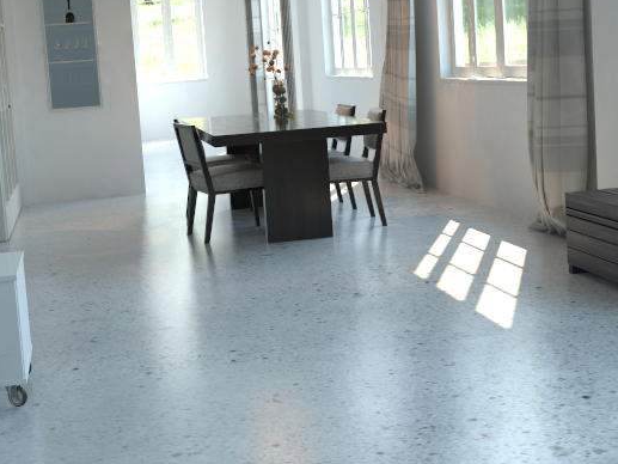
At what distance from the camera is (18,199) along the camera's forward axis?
9023 mm

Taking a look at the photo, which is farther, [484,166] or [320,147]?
[484,166]

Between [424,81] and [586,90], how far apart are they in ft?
9.36

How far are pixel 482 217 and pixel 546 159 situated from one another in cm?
126

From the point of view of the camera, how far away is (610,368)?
3864mm

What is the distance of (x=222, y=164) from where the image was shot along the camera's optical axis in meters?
7.73

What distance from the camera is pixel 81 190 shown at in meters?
9.70

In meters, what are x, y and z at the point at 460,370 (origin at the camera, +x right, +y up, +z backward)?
(0.55, -0.50, -3.95)

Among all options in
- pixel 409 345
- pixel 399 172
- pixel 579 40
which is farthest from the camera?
pixel 399 172

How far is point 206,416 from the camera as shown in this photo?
3.60 meters

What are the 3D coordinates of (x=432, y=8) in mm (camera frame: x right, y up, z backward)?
(989, 1793, -8483)

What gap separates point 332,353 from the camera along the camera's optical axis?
4253 mm

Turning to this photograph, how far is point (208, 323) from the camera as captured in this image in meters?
4.85

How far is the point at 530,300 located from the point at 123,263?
2.62 metres

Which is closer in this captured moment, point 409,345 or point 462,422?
point 462,422

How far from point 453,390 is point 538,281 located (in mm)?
1703

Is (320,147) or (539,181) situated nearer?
(539,181)

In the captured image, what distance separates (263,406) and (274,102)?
4481 mm

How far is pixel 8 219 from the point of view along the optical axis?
774cm

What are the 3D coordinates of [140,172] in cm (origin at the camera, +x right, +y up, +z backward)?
(-157, 55, -979)

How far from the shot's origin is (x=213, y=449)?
130 inches

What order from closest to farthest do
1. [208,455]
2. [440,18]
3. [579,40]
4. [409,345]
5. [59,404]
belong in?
1. [208,455]
2. [59,404]
3. [409,345]
4. [579,40]
5. [440,18]

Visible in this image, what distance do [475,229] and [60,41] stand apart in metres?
4.54
